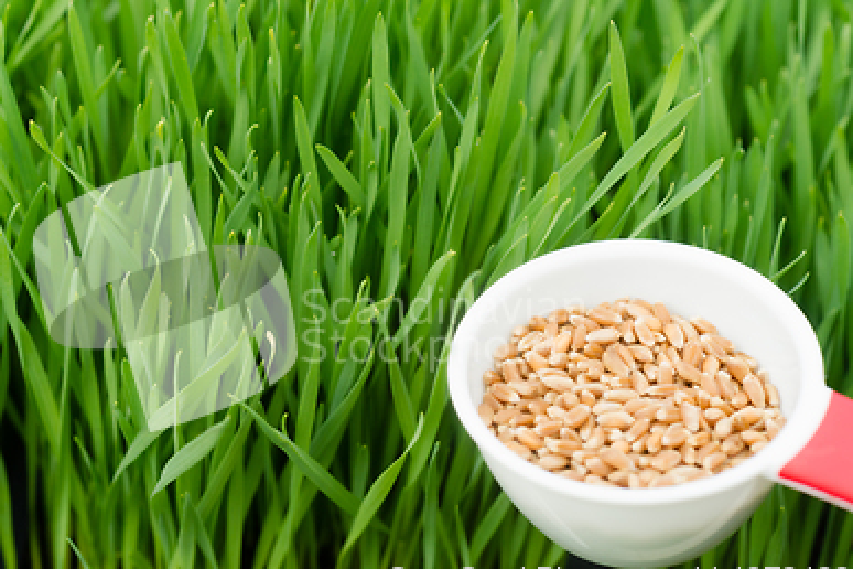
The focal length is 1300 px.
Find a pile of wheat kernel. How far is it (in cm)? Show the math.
Location: (629, 395)
Opposite edges: (483, 380), (779, 411)
Span in the image = √((779 − 483)² + (411 − 380)²) = 298 px
Real span ≈ 5.7 cm
Depth = focal length × real span / span in the image = 1300 × 5.7 / 298 = 24.9 cm
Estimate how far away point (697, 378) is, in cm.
25.1
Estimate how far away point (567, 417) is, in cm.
24.6
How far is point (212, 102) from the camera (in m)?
0.286
